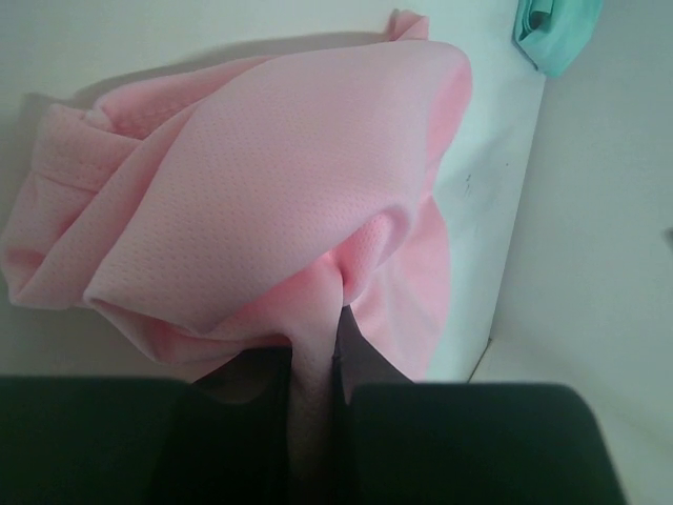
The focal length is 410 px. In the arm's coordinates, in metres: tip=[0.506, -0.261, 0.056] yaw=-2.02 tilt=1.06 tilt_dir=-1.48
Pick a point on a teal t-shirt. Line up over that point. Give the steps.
Teal t-shirt: pixel (557, 32)
Going straight down, the gripper lands at: (247, 277)
Error right in the image ≈ 0.389 m
Error up in the image ≈ 0.115 m
Image right, in the arm's axes = (cos(yaw), sin(yaw)) = (cos(-2.02), sin(-2.02)) = (-0.434, -0.901)
Image up, in the arm's axes = (-sin(yaw), cos(yaw)) = (0.901, -0.434)
Move = error right × image right + error up × image up = 0.389 × (-0.434, -0.901) + 0.115 × (0.901, -0.434) = (-0.065, -0.400) m
Goal = tip + move = (0.506, -0.261) + (-0.065, -0.400) = (0.441, -0.661) m
Length of the move = √((-0.065)² + (-0.400)²) = 0.405 m
Lined up to begin with (within 0.02 m)? 0.405 ≥ 0.02, so no
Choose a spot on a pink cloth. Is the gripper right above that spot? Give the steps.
Pink cloth: pixel (262, 189)
Going straight down, the gripper lands at: (247, 277)
Error right in the image ≈ -0.031 m (as if seen from straight overhead; perspective puts the point's pixel right of the landing spot)
Error up in the image ≈ 0.049 m
Image right, in the arm's axes = (cos(yaw), sin(yaw)) = (cos(-2.02), sin(-2.02)) = (-0.434, -0.901)
Image up, in the arm's axes = (-sin(yaw), cos(yaw)) = (0.901, -0.434)
Move = error right × image right + error up × image up = -0.031 × (-0.434, -0.901) + 0.049 × (0.901, -0.434) = (0.058, 0.007) m
Goal = tip + move = (0.506, -0.261) + (0.058, 0.007) = (0.564, -0.254) m
Length of the move = √(0.058² + 0.007²) = 0.058 m
Lined up (within 0.02 m)? 0.058 ≥ 0.02, so no
